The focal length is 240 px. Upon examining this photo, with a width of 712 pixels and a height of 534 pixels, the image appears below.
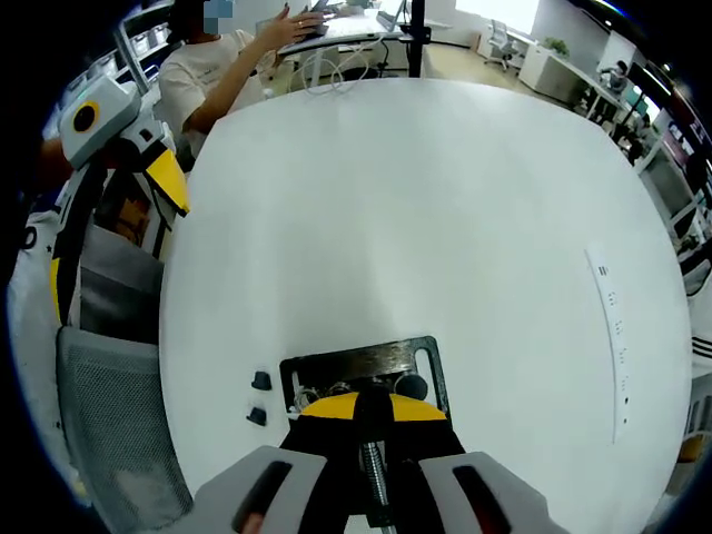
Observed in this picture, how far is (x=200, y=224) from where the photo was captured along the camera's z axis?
0.832ft

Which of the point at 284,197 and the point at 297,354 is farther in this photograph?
the point at 284,197

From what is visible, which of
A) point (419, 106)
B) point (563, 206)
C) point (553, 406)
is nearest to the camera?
point (553, 406)

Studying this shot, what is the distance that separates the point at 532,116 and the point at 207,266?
0.67 meters

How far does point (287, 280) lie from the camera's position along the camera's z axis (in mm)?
222

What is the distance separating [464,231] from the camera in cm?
23.3

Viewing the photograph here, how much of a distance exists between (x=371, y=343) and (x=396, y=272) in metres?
0.07

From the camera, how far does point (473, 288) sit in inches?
8.38

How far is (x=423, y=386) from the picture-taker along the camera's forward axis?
128 millimetres

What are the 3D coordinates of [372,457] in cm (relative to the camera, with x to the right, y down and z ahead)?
(0.3, 12.3, 13.4)

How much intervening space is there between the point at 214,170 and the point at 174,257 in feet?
0.51

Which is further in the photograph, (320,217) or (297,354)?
(320,217)

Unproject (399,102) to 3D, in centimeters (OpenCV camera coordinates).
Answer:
(5.6, -31.5, 32.2)

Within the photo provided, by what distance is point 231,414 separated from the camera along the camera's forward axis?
180 millimetres

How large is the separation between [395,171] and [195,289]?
278 millimetres

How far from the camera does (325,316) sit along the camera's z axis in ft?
0.69

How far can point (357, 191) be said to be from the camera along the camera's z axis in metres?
0.25

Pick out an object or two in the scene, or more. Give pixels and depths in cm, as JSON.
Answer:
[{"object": "vise", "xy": [335, 368], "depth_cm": 15.2}, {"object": "loose stoppers", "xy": [261, 382], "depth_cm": 18.1}]
